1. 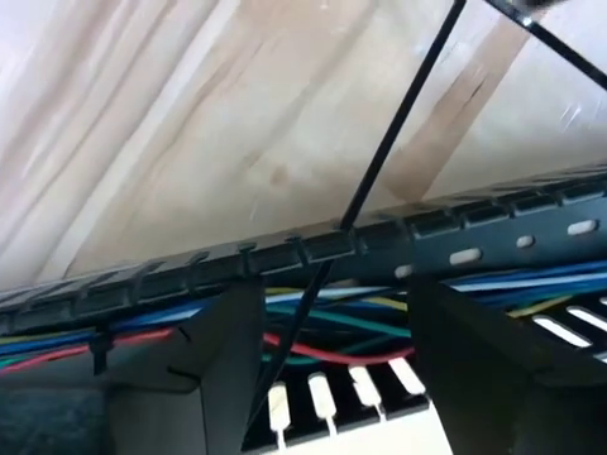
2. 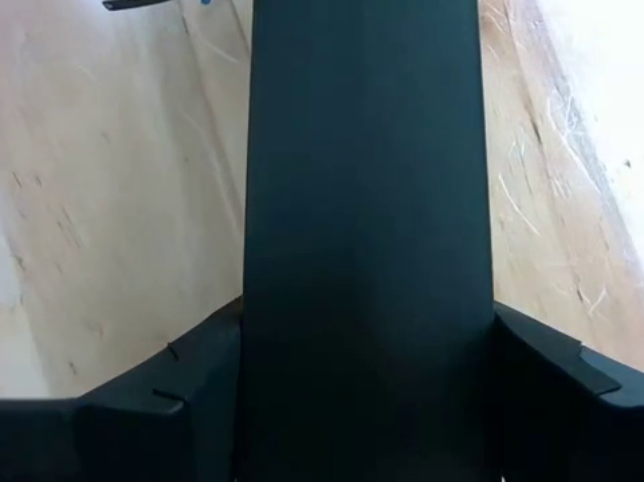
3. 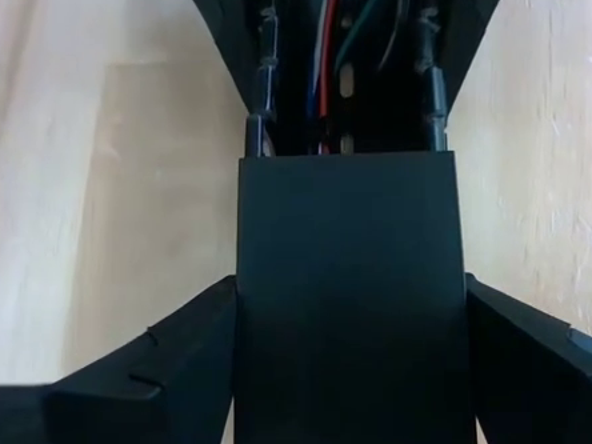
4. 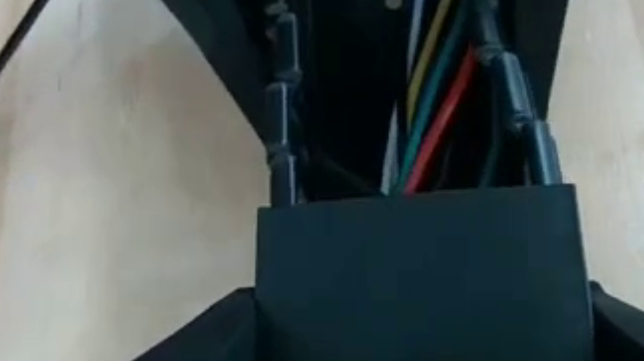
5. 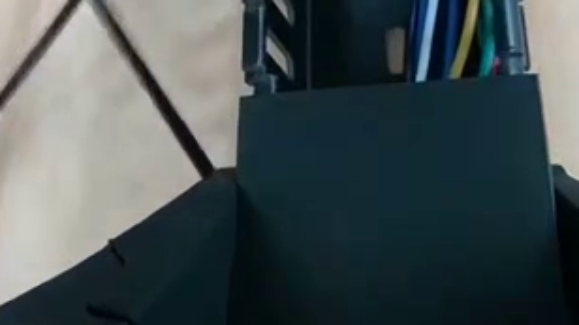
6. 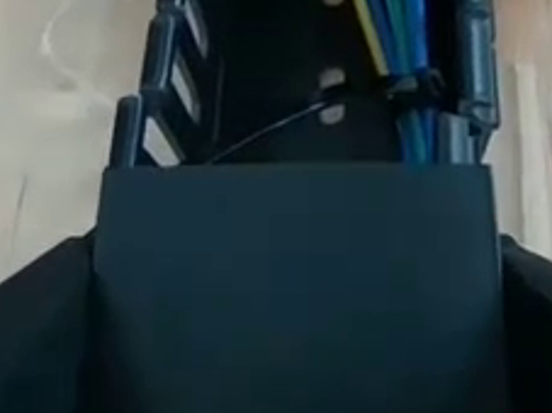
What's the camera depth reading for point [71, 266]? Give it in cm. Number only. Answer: 9.1
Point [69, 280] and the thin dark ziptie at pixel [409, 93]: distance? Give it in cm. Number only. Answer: 5.8
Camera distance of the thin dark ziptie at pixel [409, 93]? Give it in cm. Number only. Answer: 11.7
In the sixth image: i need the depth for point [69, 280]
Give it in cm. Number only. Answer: 8.8
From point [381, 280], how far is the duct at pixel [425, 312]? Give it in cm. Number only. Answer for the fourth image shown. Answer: 0.7
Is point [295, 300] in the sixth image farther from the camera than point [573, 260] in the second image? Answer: No.
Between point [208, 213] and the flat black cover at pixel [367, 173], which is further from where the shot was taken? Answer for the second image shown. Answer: point [208, 213]
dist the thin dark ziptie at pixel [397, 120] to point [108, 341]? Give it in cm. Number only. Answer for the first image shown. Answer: 11.7
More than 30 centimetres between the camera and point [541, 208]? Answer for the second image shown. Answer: No.
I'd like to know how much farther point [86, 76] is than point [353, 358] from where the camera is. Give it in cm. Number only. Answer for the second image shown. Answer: 5.5
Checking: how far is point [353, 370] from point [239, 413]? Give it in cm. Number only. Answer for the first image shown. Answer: 5.6
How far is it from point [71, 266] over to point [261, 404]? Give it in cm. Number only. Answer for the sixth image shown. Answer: 2.7
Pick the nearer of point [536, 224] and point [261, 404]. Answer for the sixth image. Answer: point [261, 404]
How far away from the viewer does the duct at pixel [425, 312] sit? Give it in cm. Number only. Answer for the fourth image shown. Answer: 8.7
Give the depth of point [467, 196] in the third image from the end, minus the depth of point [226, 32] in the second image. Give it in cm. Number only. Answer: -4.9
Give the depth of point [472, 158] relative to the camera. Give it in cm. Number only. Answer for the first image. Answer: 15.2
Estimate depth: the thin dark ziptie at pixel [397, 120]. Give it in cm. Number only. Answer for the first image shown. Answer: 14.7
